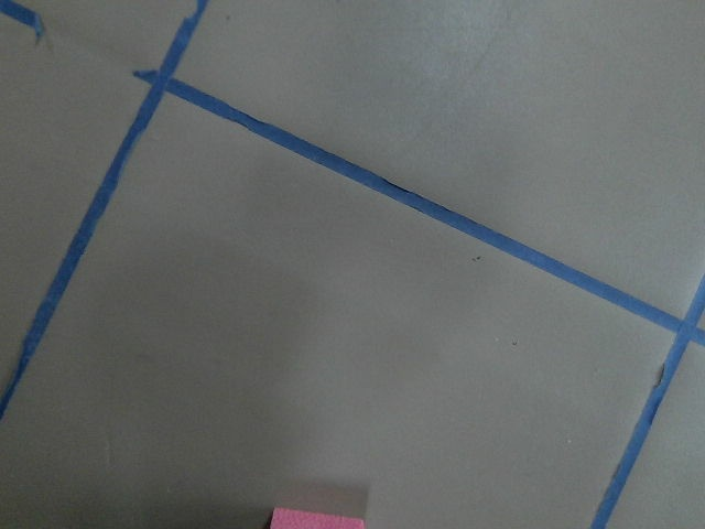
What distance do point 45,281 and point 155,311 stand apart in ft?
0.240

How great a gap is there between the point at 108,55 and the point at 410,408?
0.308m

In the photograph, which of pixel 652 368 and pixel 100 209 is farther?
pixel 652 368

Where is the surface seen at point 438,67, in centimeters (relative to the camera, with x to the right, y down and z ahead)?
(5.8, -13.3, 34.8)

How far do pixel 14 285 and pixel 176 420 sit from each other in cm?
13.6

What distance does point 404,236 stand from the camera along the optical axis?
1.135 ft

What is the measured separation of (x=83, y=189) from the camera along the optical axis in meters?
0.333

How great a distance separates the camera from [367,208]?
344 millimetres

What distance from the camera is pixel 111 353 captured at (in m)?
0.333

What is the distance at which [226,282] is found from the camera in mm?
338

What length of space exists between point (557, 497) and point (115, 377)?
0.311 metres

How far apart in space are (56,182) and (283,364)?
0.190m

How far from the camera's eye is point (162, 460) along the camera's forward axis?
0.335m

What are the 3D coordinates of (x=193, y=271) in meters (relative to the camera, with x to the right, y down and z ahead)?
(-0.106, 0.006, 0.337)

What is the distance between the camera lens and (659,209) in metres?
0.358

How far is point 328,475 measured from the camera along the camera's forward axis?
34.2 cm

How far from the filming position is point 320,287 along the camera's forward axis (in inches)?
13.47

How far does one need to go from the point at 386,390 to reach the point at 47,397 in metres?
0.221

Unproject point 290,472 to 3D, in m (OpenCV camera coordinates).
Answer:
(-0.042, 0.140, 0.340)
